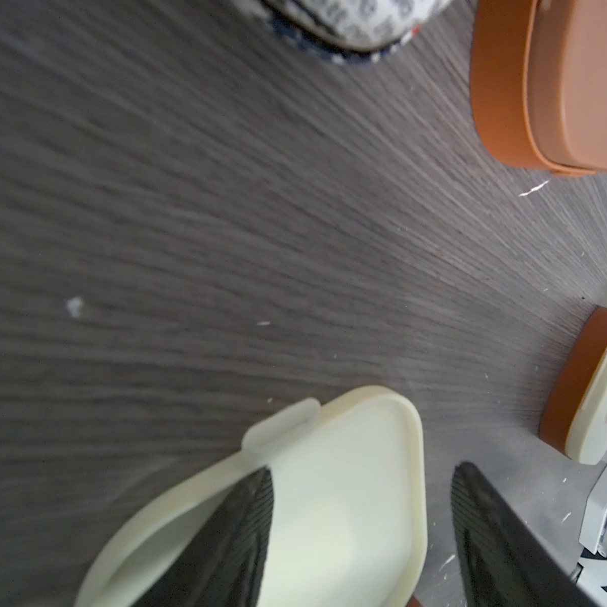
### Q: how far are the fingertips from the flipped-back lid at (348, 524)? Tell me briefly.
Around 4.3 centimetres to the flipped-back lid at (348, 524).

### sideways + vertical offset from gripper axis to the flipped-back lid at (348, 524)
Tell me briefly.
You'd move 0.2 centimetres to the left and 4.1 centimetres down.

